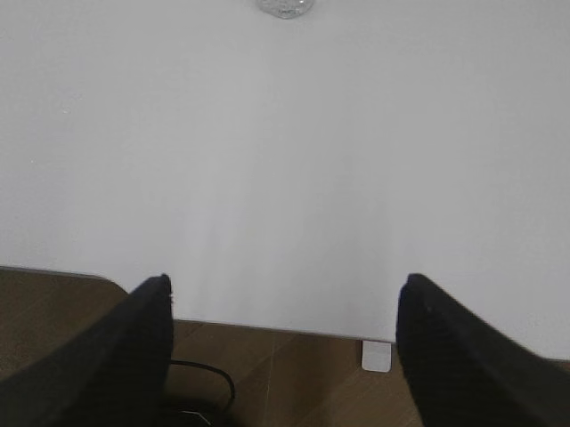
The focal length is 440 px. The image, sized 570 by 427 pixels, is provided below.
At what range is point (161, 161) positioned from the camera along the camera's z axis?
35.3 cm

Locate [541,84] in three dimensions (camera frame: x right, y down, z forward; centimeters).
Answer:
(22.0, -9.7, 38.1)

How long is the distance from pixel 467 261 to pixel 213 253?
7.39 inches

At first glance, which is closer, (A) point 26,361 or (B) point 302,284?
(B) point 302,284

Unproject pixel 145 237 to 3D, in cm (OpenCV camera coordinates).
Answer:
(-10.6, 3.0, 33.0)

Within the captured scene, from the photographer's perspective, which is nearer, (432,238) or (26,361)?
(432,238)

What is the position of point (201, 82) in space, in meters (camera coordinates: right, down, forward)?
(-0.074, -0.100, 0.381)

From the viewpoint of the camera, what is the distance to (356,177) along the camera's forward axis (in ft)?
1.14

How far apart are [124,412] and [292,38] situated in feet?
1.21

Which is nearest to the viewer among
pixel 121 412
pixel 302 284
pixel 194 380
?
pixel 121 412

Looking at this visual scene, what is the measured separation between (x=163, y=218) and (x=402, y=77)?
234 millimetres

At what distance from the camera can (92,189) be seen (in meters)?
0.34

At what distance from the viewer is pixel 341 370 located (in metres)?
0.96

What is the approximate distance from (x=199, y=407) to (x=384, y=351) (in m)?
0.41

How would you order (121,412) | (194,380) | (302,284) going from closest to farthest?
1. (121,412)
2. (302,284)
3. (194,380)

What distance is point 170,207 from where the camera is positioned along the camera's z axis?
33.8cm

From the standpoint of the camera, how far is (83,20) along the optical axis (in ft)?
1.33

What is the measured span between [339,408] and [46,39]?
865 mm

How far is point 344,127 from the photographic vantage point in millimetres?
365

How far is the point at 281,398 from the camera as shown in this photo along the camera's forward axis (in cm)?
94.0

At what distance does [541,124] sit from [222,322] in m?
0.30

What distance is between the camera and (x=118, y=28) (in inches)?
15.80
